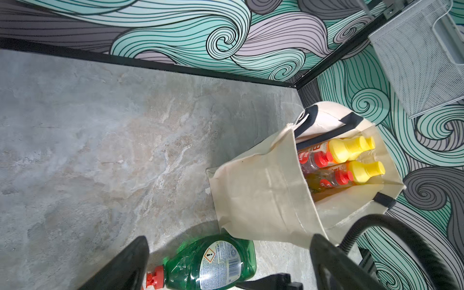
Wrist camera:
To center on the green bottle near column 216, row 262, the arm must translate left.
To center on the red cap near column 344, row 176, the arm must translate right.
The approach depth from the fingertips to the green bottle is about 12 centimeters.
